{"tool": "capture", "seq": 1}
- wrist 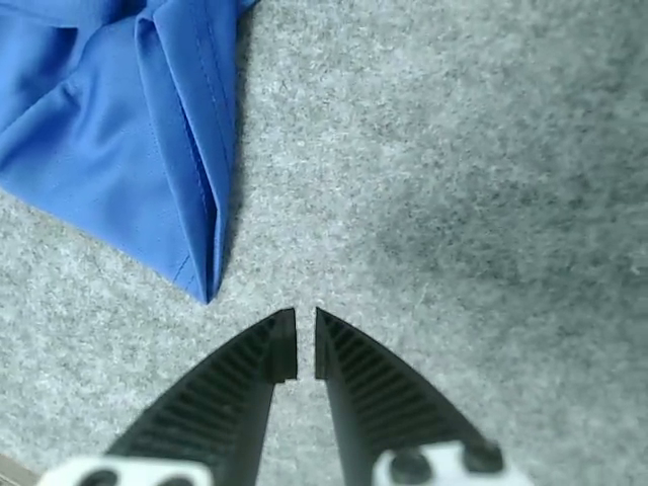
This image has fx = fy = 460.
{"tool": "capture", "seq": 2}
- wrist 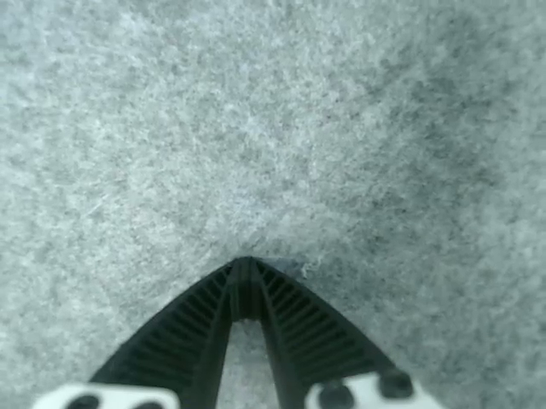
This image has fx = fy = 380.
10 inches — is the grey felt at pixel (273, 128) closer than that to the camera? yes
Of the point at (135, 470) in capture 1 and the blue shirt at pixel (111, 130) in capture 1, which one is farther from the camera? Out of the blue shirt at pixel (111, 130) in capture 1 and the point at (135, 470) in capture 1, the one further from the camera is the blue shirt at pixel (111, 130) in capture 1.
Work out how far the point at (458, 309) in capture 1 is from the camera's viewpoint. The point at (458, 309) in capture 1 lies at roughly 5.9 inches from the camera.
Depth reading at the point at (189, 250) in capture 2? The picture puts the point at (189, 250) in capture 2 at a depth of 5.4 inches.
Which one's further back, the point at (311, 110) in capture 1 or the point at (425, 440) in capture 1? Checking the point at (311, 110) in capture 1 against the point at (425, 440) in capture 1, the farther from the camera turns out to be the point at (311, 110) in capture 1.
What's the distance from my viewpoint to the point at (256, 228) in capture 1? The distance from the camera to the point at (256, 228) in capture 1 is 6.3 inches.
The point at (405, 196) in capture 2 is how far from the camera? The distance between the lens and the point at (405, 196) in capture 2 is 5.4 inches.
